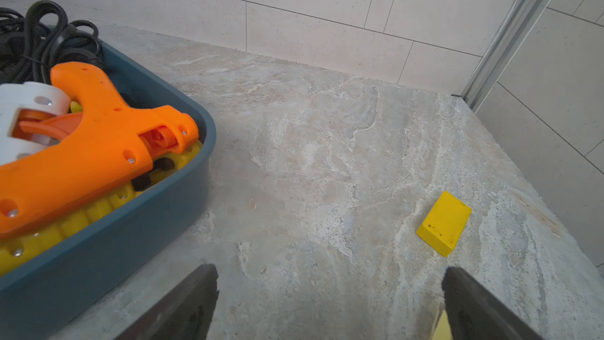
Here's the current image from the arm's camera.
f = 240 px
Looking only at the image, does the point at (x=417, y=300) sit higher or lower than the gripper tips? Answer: lower
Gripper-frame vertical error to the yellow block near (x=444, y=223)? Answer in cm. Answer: 7.7 centimetres down
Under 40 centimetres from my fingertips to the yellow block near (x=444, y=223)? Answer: yes
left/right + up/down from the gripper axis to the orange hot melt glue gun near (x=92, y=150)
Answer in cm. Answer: 13.0 centimetres to the left, 2.5 centimetres up
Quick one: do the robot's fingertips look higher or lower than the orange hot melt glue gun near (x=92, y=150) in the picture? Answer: lower
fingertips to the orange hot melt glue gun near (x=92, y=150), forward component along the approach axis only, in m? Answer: 0.050 metres
